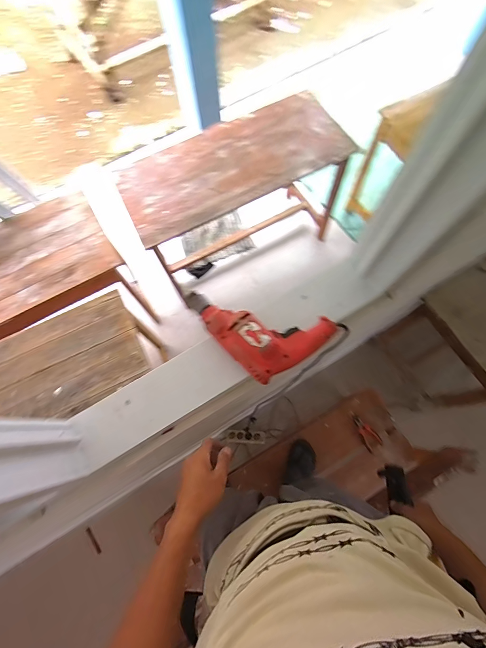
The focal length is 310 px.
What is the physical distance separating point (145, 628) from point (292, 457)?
98.5cm

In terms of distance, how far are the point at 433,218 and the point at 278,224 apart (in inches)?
65.04

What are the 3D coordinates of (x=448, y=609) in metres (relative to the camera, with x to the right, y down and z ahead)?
(0.173, 0.239, 0.262)

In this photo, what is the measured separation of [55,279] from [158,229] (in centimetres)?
45.2

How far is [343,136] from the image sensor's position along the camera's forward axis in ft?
4.563

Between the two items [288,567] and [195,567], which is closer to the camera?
[288,567]

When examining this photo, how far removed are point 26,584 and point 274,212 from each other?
2394mm

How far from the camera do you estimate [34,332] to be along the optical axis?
1.140 m

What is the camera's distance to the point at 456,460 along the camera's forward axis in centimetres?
95.3

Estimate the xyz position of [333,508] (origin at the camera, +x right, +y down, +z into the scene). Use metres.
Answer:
(0.125, 0.254, 0.431)

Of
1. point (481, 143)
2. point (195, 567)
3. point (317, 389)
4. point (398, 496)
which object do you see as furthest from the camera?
point (317, 389)

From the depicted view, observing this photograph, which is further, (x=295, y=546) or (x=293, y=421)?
(x=293, y=421)

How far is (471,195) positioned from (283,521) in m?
0.466

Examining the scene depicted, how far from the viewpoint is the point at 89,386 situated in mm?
1076

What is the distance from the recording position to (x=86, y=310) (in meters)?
1.161

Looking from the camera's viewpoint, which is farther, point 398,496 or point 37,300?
point 37,300

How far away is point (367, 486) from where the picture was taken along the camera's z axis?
1.256 m

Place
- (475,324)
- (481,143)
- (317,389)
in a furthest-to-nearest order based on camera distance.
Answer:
(317,389) > (475,324) > (481,143)

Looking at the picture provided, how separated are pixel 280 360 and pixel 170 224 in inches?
37.40

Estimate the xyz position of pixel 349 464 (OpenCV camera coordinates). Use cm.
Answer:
(43.8, 57.7, 128.6)

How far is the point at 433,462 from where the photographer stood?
100.6 cm

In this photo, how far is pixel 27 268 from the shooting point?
48.64 inches

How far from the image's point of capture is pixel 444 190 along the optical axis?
0.386 meters
